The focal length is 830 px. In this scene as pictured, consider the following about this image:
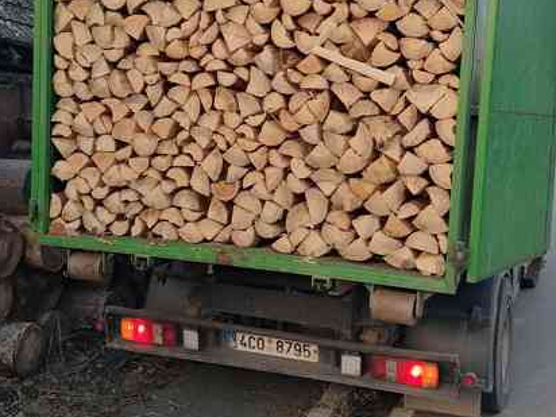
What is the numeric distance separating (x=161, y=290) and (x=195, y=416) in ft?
2.52

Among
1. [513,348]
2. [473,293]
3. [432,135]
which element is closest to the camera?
[432,135]

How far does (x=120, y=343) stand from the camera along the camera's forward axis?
5.16 metres

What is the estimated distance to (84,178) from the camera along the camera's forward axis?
4867mm

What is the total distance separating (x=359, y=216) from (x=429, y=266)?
1.46 feet

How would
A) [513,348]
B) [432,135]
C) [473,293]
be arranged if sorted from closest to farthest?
[432,135]
[473,293]
[513,348]

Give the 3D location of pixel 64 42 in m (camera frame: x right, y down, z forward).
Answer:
(-1.24, -0.97, 4.80)

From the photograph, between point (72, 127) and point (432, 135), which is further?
point (72, 127)

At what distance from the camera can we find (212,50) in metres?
4.48

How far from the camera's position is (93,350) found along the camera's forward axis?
589 centimetres

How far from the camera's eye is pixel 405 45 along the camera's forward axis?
13.4 ft

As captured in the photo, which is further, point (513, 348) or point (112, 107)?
point (513, 348)

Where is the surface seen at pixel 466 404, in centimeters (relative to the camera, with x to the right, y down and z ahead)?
(113, 117, 509)

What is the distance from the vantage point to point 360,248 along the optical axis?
427 centimetres

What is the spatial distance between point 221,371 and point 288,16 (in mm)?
2640

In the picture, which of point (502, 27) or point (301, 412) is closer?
point (502, 27)

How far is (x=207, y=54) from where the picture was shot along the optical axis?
450 centimetres

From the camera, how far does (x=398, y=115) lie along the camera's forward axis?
4.12 metres

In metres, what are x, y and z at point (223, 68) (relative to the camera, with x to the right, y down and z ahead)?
(-0.29, -0.76, 4.45)

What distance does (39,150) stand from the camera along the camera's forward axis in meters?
4.93

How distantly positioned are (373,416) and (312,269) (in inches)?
53.6

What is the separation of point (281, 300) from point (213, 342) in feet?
1.59

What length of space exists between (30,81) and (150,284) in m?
3.11
